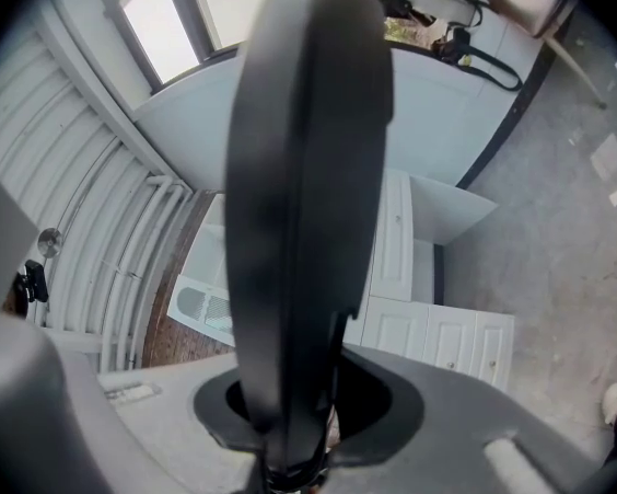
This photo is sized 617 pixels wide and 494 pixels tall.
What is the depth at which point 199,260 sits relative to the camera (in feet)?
3.546

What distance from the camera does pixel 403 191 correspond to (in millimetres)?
659

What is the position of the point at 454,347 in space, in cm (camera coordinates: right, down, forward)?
(51.2, 34.2, 40.0)

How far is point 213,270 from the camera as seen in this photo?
1.123 m

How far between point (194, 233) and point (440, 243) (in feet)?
7.483

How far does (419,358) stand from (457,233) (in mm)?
1011

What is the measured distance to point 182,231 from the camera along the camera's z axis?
5.076 ft

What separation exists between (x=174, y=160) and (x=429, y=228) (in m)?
2.364

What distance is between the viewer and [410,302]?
1.592ft

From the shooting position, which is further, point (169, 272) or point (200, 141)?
point (169, 272)

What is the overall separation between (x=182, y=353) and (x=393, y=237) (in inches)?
68.38

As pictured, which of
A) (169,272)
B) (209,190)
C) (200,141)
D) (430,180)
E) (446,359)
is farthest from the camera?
(209,190)

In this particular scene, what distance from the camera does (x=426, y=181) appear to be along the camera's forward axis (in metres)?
0.684

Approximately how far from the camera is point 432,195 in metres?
0.744

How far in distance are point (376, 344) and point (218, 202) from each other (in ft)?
4.639

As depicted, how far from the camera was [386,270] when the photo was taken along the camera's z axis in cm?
54.1

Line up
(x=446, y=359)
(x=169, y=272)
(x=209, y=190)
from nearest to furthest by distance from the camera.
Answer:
(x=446, y=359) → (x=169, y=272) → (x=209, y=190)

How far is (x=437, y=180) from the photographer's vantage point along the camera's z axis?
3.234 ft

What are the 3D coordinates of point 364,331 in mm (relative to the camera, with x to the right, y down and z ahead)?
(181, 268, 474)

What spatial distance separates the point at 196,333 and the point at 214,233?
83.7 cm

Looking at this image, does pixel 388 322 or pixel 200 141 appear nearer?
pixel 388 322

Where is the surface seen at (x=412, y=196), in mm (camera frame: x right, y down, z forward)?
(561, -280, 795)

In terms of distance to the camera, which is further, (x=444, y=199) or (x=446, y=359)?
(x=444, y=199)
